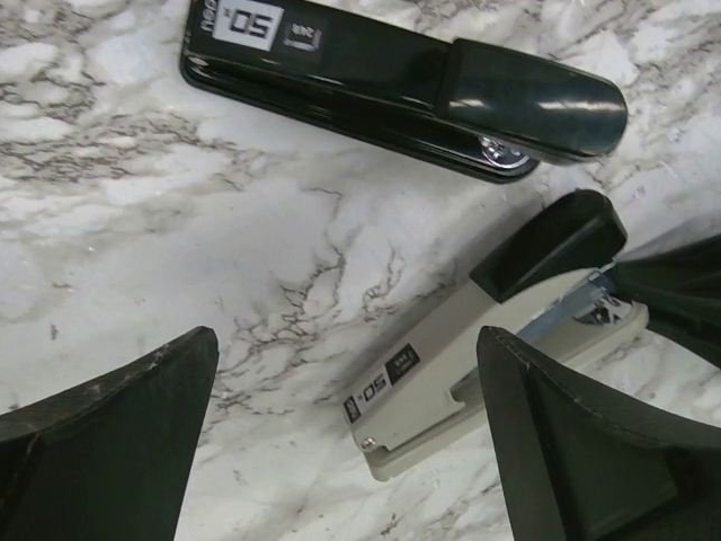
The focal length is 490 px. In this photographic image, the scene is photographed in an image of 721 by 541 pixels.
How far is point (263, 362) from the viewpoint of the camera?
0.720 feet

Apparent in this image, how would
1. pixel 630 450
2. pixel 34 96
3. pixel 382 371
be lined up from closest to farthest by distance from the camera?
pixel 630 450, pixel 34 96, pixel 382 371

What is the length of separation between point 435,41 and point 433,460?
0.658ft

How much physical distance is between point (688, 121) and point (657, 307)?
4.01 inches

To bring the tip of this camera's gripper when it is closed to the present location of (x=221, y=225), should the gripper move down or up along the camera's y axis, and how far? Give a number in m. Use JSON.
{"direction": "up", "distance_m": 0.039}

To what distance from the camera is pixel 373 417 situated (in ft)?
0.684

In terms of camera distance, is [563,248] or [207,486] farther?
[207,486]

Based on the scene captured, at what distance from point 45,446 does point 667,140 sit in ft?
0.922

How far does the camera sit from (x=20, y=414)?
8.3cm

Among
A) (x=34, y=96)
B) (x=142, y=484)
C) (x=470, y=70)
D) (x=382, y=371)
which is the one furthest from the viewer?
(x=382, y=371)

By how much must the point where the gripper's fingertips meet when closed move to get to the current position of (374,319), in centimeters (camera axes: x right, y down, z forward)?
(1.0, 0.2, 7.8)

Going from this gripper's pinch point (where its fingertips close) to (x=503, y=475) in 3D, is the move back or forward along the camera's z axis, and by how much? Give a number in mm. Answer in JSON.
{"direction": "back", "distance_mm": 23}

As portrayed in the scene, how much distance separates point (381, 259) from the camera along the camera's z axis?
0.221 meters

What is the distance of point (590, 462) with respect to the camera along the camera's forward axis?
7.8 cm

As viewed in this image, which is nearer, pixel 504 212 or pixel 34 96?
pixel 34 96

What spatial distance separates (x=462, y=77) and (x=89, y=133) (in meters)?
0.136

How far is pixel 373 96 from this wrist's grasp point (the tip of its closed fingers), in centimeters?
7.6

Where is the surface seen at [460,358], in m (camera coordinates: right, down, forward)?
(0.042, 0.037, 0.201)

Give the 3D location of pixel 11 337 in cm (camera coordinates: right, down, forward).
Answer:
(-13.6, 2.6, 19.2)

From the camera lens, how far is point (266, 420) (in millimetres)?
226

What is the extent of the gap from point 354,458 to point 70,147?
0.184 m

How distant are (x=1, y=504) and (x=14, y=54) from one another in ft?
0.556

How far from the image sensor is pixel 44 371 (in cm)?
19.8

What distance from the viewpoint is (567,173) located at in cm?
23.4

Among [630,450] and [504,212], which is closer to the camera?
[630,450]

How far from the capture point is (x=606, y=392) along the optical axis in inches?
3.64

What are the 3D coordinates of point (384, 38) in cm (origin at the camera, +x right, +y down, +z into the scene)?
(0.8, -7.2, 15.1)
